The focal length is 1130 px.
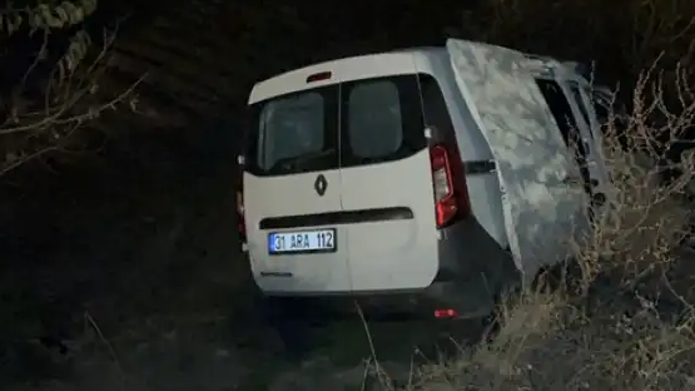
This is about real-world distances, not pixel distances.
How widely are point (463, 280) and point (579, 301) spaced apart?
2.11 ft

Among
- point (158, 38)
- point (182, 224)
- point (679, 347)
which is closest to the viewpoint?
point (679, 347)

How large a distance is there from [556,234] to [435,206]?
0.99 meters

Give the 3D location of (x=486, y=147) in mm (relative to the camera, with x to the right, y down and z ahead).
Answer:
(747, -259, 6060)

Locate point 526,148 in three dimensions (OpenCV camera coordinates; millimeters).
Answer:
(1021, -268, 6417)

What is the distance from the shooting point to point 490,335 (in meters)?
6.05

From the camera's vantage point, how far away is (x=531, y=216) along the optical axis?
6265 millimetres

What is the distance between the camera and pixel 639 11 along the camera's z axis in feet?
40.1

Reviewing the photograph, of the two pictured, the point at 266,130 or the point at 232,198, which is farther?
the point at 232,198

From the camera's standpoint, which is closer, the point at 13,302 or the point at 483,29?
the point at 13,302

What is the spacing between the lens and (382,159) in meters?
6.10

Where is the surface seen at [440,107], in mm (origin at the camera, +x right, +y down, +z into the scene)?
(490, -467, 5970)

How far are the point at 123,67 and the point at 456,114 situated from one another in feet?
19.4

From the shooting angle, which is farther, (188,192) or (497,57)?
(188,192)

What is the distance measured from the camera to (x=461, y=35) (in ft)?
42.9

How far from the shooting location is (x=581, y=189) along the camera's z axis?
22.6 feet

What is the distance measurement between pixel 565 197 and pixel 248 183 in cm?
190

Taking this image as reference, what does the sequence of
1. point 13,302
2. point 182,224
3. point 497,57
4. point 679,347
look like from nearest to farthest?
point 679,347 < point 497,57 < point 13,302 < point 182,224

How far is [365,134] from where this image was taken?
6.23 meters

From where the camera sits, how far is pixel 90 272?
29.1 feet

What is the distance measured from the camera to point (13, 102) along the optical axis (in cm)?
690

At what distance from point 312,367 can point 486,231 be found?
1.31 metres

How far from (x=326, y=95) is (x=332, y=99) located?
6cm
